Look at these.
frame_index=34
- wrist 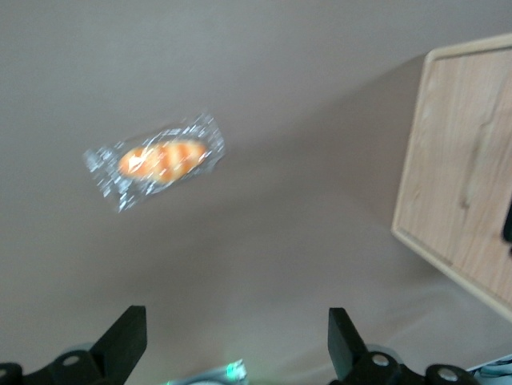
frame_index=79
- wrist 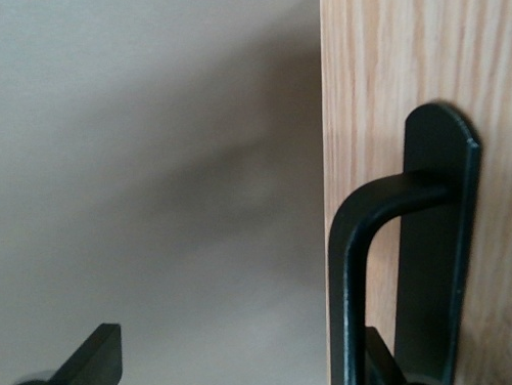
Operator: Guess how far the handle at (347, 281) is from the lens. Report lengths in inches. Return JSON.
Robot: {"result_in": 4.9}
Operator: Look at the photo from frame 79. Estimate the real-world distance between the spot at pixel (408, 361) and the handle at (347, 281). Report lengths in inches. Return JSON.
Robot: {"result_in": 2.3}
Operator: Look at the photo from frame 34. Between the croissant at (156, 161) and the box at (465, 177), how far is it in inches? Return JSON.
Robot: {"result_in": 18.0}
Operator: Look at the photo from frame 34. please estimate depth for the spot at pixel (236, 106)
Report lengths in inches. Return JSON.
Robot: {"result_in": 19.3}
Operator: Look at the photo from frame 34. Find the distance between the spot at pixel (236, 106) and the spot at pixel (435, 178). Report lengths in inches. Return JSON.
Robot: {"result_in": 13.6}
